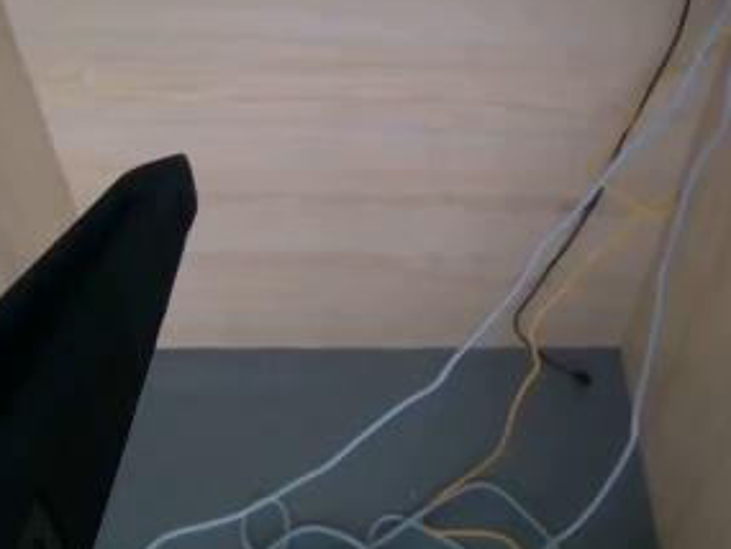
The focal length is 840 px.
Please report the distance between the lens and the surface at (8, 232). About 90.4cm.
If I'm looking through this camera, how far away is the surface at (360, 422)? About 120.9cm.
How far is it from the surface at (552, 498) over to the surface at (668, 327)? About 28.0cm.
